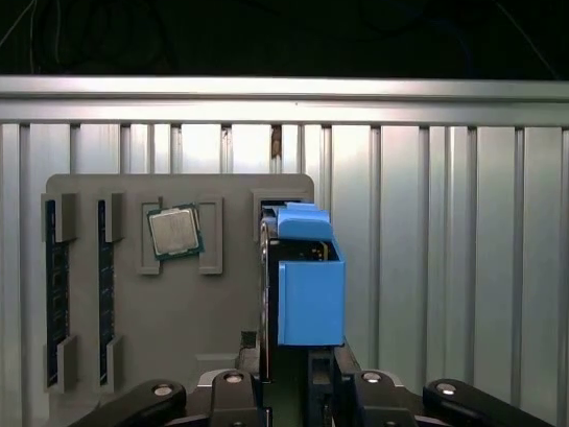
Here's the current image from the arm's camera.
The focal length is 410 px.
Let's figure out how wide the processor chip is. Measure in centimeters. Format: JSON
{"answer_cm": 3.5}
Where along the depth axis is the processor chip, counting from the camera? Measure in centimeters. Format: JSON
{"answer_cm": 30.7}
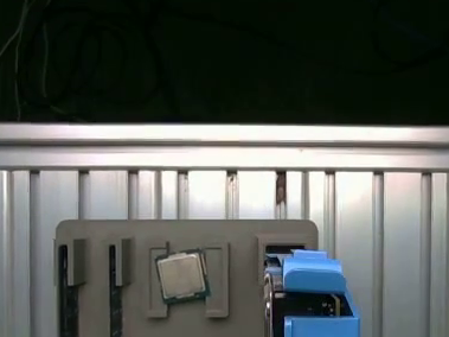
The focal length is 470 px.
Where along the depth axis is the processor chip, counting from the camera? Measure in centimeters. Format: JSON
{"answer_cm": 36.0}
